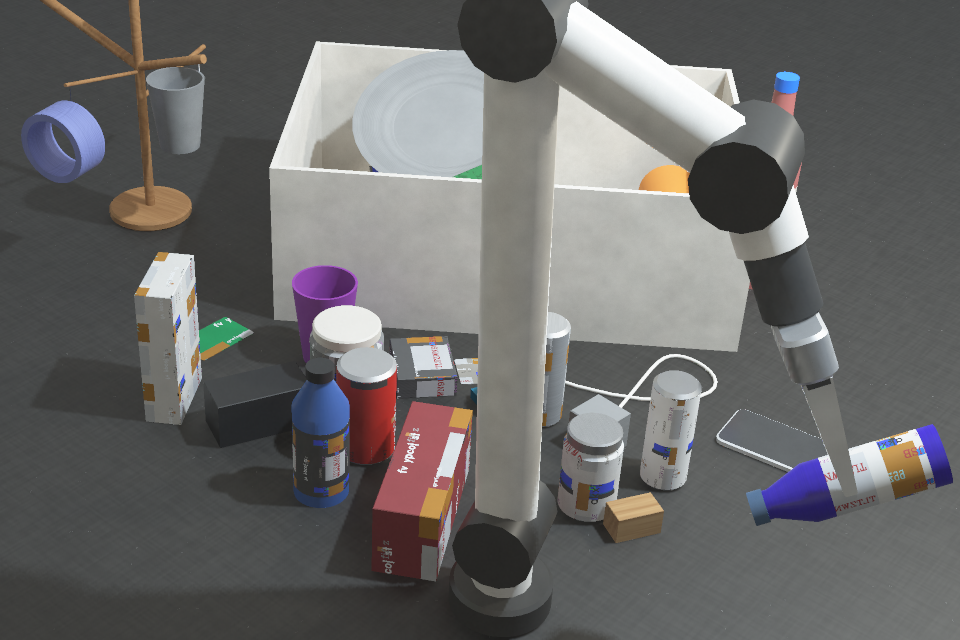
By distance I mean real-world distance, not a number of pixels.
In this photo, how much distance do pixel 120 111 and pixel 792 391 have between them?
120.7 centimetres

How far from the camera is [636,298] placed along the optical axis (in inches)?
71.71

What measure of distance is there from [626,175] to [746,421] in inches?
22.35

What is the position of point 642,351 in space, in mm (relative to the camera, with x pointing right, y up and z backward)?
(209, -40, -1848)

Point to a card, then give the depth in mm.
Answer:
(220, 336), 1825 mm

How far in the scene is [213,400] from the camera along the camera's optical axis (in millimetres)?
1619

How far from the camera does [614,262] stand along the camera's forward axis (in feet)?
5.886

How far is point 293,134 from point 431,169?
18.7cm

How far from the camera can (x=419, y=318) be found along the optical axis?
1853mm

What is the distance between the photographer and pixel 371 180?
1.747 metres

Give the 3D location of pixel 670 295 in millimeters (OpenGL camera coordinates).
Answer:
(240, 31, -1817)

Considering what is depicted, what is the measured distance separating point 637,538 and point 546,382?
219 mm

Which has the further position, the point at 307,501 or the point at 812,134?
the point at 812,134

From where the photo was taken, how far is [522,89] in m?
1.122

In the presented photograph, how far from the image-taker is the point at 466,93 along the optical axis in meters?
1.993

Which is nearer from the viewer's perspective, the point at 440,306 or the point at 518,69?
the point at 518,69

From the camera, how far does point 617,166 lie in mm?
2157

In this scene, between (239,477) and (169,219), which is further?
(169,219)

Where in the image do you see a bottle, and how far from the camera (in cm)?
(320,438), 150.9 cm
